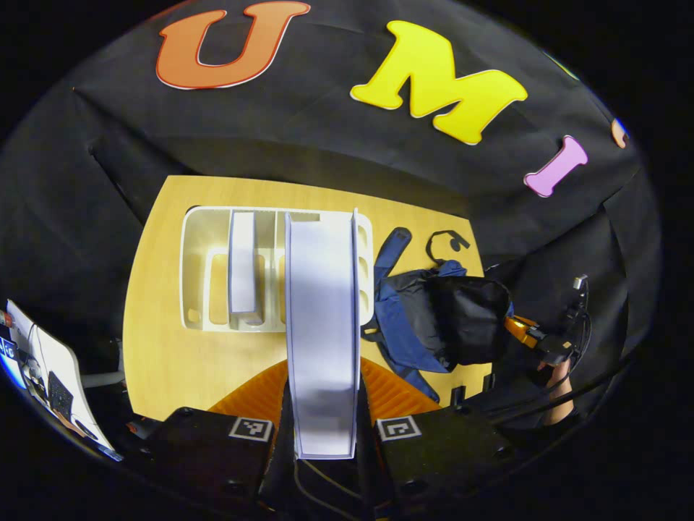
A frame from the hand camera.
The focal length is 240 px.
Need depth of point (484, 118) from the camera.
Depth: 14.1in.
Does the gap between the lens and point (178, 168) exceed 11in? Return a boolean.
true
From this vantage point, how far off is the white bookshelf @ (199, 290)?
Maybe 15.7in.
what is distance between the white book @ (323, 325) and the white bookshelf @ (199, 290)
I get 16.2in.
